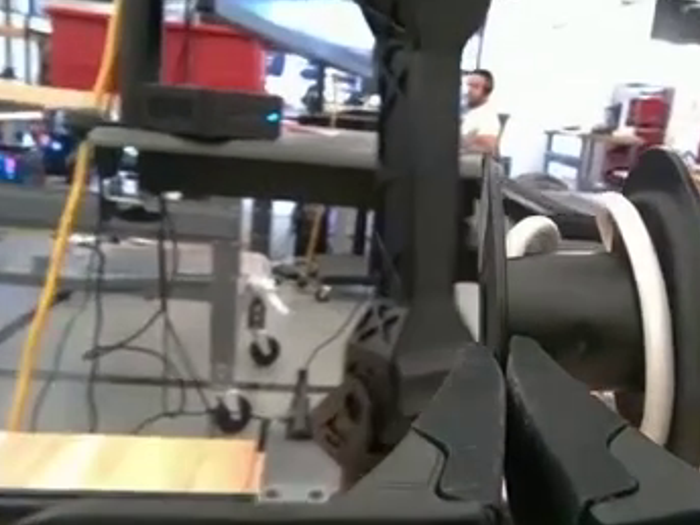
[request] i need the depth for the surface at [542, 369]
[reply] The picture puts the surface at [542, 369] at a depth of 91 mm.
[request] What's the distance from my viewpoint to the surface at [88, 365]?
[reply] The surface at [88, 365] lies at roughly 2466 mm from the camera.
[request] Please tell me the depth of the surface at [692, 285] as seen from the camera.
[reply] The surface at [692, 285] is at a depth of 119 mm.
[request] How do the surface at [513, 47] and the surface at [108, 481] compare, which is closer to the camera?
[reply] Comparing how far the surface at [513, 47] and the surface at [108, 481] are from the camera, the nearer is the surface at [108, 481].
